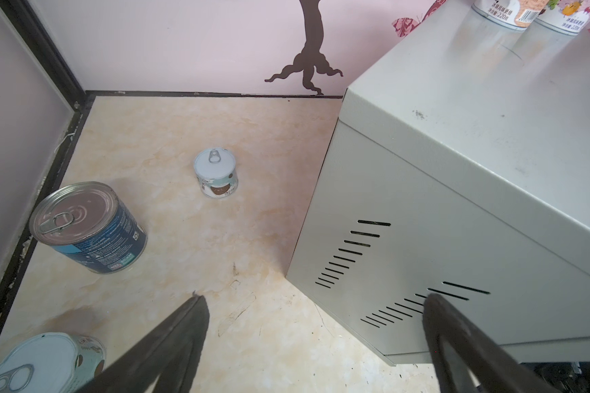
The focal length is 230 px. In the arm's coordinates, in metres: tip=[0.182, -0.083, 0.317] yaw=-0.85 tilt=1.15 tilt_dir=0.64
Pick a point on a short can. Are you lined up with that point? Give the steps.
Short can: at (82, 221)
Going straight down, the gripper lands at: (276, 357)
Gap right in the picture ≈ -0.259 m
Gap up in the picture ≈ 0.125 m
Picture right, in the arm's axes = (cos(yaw), sin(yaw)) = (cos(-0.85), sin(-0.85)) = (0.660, -0.751)
Picture up, in the arm's axes = (-sin(yaw), cos(yaw)) = (0.751, 0.660)
Move = gap right × picture right + gap up × picture up = -0.259 × (0.660, -0.751) + 0.125 × (0.751, 0.660) = (-0.077, 0.277) m
Target = tip + move = (0.182, -0.083) + (-0.077, 0.277) = (0.105, 0.194) m
Length of the move = √((-0.077)² + 0.277²) = 0.288 m
Lined up (within 0.02 m)? 0.288 ≥ 0.02, so no
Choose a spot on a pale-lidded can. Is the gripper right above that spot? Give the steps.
Pale-lidded can: at (512, 6)
Going straight down, the gripper lands at: (276, 357)
Gap right in the picture ≈ 0.241 m
Gap up in the picture ≈ 0.303 m
Picture right, in the arm's axes = (cos(yaw), sin(yaw)) = (cos(-0.85), sin(-0.85)) = (0.660, -0.751)
Picture up, in the arm's axes = (-sin(yaw), cos(yaw)) = (0.751, 0.660)
Move = gap right × picture right + gap up × picture up = 0.241 × (0.660, -0.751) + 0.303 × (0.751, 0.660) = (0.387, 0.019) m
Target = tip + move = (0.182, -0.083) + (0.387, 0.019) = (0.569, -0.064) m
Length of the move = √(0.387² + 0.019²) = 0.387 m
Lined up (within 0.02 m)? 0.387 ≥ 0.02, so no
